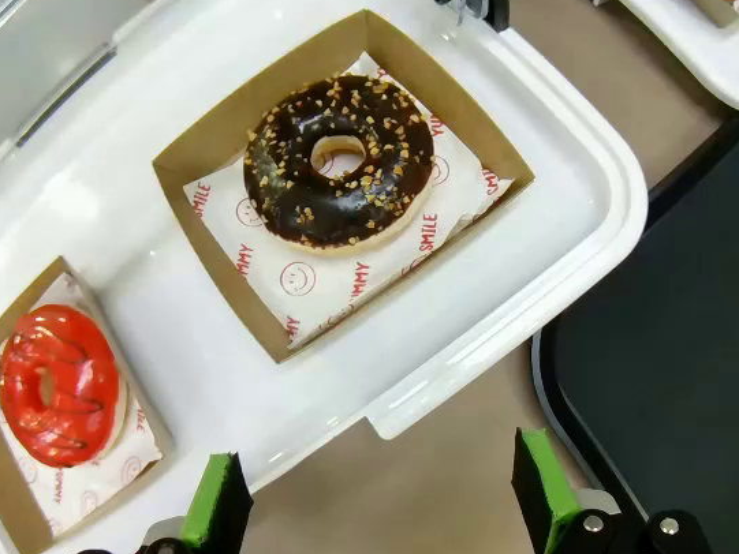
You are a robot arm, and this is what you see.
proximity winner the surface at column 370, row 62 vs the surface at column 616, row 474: the surface at column 616, row 474
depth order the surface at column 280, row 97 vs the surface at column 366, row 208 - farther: the surface at column 280, row 97
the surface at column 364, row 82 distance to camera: 235mm
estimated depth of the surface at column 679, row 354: 226mm
